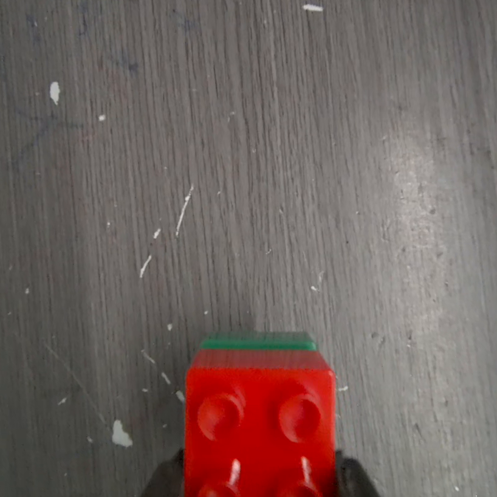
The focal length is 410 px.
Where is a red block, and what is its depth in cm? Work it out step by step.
Pixel: (262, 396)
Opposite edges: (185, 490), (335, 492)
Size in pixels = √((335 - 185)² + (492 - 490)²) = 150 px
Real size ≈ 2.8 cm
Depth = focal length × real size / size in pixels = 410 × 2.8 / 150 = 7.7 cm
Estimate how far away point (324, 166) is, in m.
0.171
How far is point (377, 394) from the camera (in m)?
0.165
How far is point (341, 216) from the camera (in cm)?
17.0
